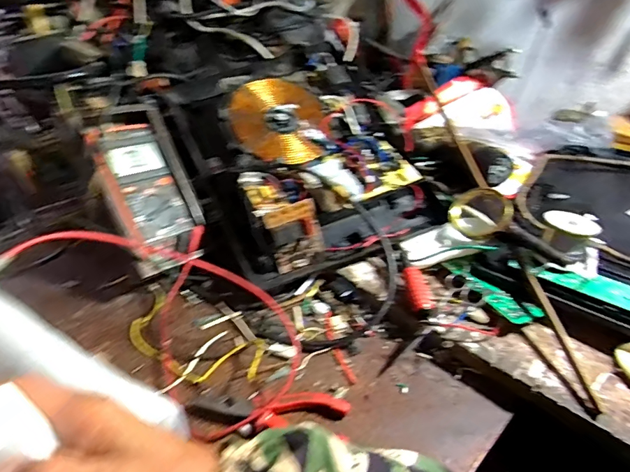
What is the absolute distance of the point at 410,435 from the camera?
0.410m

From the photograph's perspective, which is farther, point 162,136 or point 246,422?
point 162,136

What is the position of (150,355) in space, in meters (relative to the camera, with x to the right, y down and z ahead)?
(-0.170, 0.123, 0.454)

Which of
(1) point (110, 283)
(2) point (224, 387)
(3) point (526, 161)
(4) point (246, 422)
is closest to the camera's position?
(4) point (246, 422)

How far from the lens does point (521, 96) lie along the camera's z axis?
0.881 meters

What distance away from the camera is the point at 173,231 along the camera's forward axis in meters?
0.531

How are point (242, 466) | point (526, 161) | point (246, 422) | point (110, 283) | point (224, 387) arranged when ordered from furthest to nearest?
point (526, 161)
point (110, 283)
point (224, 387)
point (246, 422)
point (242, 466)

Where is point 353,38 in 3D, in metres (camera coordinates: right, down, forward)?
(0.070, -0.362, 0.805)

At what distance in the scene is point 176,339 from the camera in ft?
1.544

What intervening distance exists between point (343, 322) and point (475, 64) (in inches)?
25.33

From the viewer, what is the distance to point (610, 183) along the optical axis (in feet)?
2.262

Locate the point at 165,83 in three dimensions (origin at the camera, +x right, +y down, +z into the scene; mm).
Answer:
(-249, -254, 732)

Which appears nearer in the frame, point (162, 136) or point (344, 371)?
point (344, 371)

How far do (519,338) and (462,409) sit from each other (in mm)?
99

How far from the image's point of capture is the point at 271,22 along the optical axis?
0.896 metres

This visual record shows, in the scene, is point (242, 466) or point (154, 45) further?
point (154, 45)

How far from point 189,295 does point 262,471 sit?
30.8cm

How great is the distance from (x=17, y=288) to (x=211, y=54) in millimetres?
568

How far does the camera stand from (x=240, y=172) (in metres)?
0.534

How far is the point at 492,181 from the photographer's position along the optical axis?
0.594m

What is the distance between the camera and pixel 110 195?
1.621ft

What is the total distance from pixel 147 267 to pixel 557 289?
46.0 cm

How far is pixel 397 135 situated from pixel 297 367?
360mm
